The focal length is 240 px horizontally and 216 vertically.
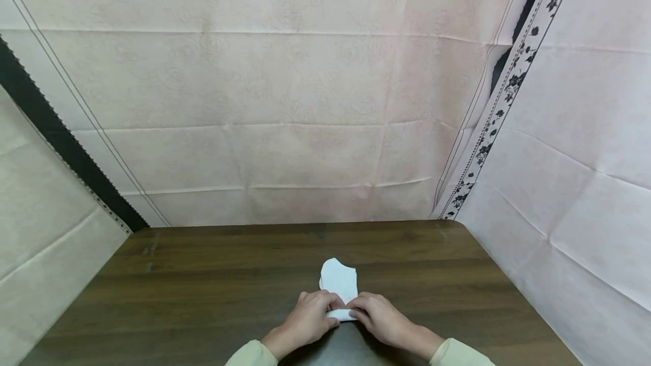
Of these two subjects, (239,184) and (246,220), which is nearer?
(239,184)

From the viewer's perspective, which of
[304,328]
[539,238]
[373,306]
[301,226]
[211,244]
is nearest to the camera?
[304,328]

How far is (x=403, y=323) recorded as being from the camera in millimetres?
410

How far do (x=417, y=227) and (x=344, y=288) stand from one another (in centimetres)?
34.7

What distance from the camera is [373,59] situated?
0.45 meters

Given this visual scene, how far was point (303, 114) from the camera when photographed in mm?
522

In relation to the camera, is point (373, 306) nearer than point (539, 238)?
Yes

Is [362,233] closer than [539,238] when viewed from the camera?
No

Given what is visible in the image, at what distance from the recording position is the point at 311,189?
2.139 ft

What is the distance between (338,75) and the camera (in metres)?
0.47

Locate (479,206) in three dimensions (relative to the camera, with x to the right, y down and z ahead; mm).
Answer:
(449, 77, 712)

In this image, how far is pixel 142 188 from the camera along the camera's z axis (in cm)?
60.4

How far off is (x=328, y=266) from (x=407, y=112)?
441 millimetres

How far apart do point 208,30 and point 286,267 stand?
1.864 ft

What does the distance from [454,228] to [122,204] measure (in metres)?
0.98

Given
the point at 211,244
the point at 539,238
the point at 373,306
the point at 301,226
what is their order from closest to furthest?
the point at 373,306 < the point at 539,238 < the point at 211,244 < the point at 301,226

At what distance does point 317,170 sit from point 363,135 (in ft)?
0.49

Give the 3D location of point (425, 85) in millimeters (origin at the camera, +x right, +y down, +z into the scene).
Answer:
(216, -241, 534)

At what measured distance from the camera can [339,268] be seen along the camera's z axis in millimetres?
578

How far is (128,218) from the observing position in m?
0.69

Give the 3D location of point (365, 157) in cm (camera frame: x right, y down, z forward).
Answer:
(9.4, -7.1, 59.9)

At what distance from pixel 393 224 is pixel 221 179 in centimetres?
53.1

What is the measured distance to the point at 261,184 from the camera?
64.1 centimetres
